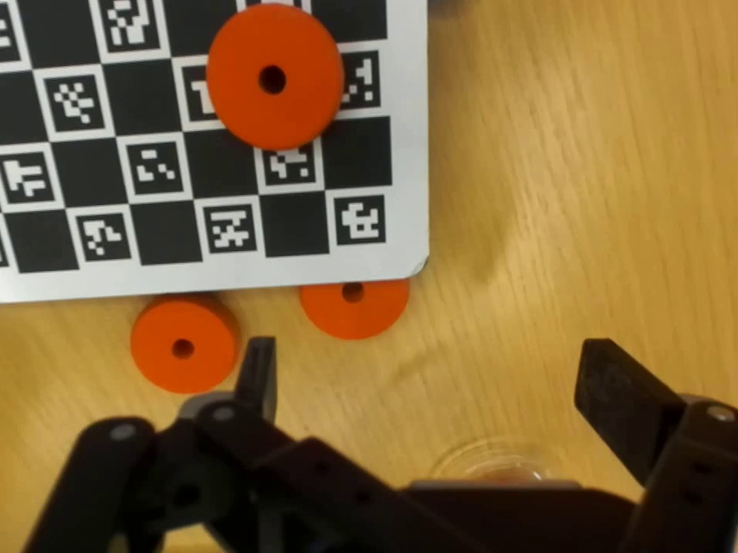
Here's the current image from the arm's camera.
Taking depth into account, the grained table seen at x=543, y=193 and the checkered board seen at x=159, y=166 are 12.6cm apart.
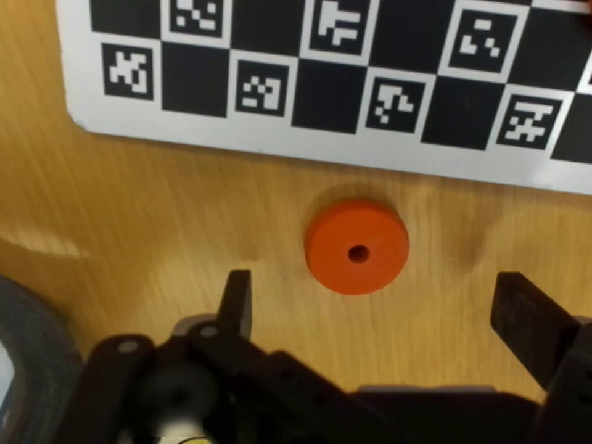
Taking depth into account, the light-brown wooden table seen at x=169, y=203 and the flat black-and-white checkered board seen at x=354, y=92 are 7.6cm apart.
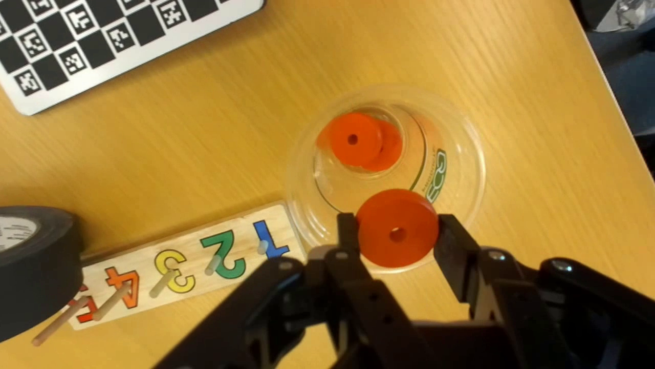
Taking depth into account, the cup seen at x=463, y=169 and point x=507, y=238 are 7.3cm apart.
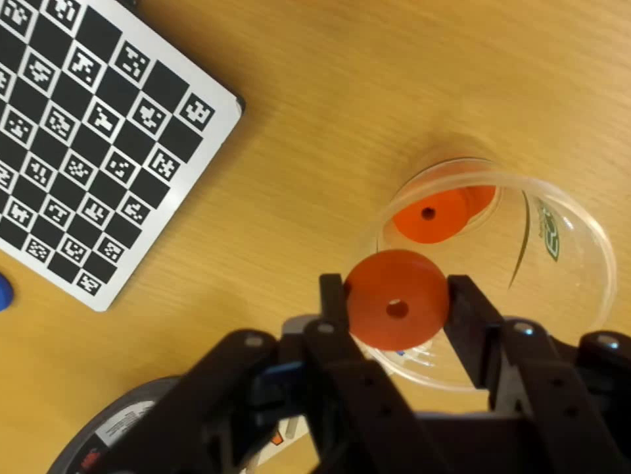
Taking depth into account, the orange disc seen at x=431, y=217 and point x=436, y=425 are 16.8cm apart.
